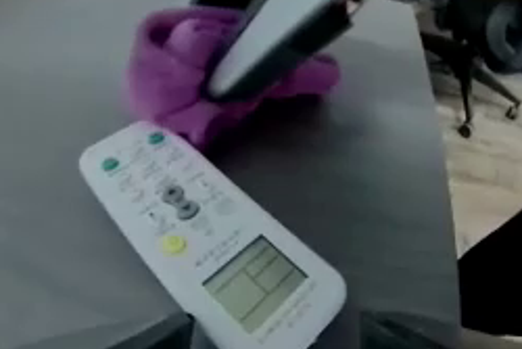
1. width of the remote control at 211,245 in centimetres?
5 centimetres
